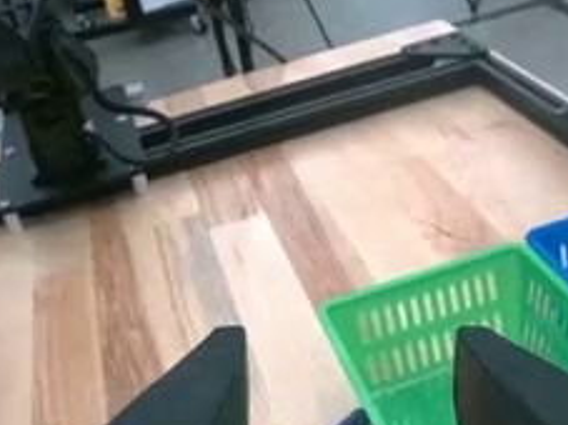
Would the spot at pixel (178, 373) be farther from the viewpoint than the spot at pixel (489, 288)?
no
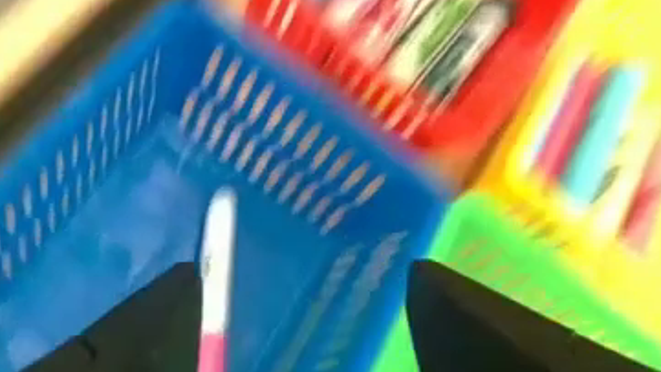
Would the spot at pixel (213, 356) be farther from the viewpoint than the spot at pixel (561, 237)?
no
